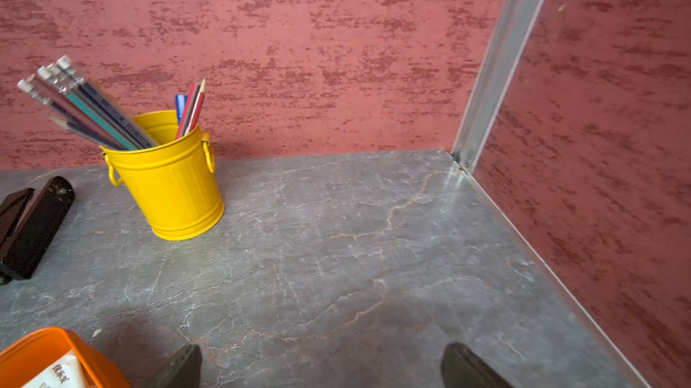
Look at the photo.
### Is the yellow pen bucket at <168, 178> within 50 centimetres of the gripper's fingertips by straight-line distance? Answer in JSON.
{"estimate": true}

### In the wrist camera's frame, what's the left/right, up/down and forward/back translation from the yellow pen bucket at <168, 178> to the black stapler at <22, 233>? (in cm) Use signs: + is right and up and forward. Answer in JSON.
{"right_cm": -17.9, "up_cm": -5.5, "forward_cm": 2.2}

